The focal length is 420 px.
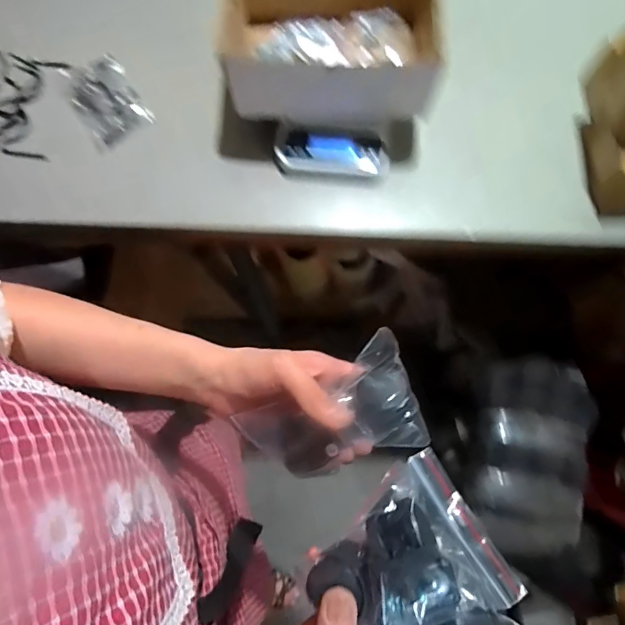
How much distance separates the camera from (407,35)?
1.990 ft

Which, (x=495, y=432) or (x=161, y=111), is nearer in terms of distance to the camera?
(x=161, y=111)

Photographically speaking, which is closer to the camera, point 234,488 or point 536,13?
point 234,488

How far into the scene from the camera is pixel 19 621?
0.528ft

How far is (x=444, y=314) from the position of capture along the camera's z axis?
1.129 m

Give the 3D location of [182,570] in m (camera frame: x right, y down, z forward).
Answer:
(-0.092, 0.185, 0.281)

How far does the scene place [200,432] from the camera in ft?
2.046

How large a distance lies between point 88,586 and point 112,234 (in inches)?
20.14

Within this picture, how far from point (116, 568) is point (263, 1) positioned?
66.4cm

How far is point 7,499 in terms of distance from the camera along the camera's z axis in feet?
0.600

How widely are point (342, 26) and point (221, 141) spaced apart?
228 millimetres

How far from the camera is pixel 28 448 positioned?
203 mm

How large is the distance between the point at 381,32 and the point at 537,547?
32.29 inches

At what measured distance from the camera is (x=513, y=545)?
26.83 inches

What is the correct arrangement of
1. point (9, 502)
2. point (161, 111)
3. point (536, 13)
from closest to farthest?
1. point (9, 502)
2. point (161, 111)
3. point (536, 13)

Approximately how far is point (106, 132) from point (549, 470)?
885 millimetres

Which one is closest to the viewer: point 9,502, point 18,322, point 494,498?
point 9,502

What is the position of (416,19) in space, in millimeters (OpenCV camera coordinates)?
(138, -378, 606)

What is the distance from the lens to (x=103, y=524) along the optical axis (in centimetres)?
21.8

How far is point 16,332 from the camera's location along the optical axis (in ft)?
1.057

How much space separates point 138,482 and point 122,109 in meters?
0.546

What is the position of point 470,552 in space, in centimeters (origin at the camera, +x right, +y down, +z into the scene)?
(9.4, 14.5, 23.6)

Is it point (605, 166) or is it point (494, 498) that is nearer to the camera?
point (605, 166)
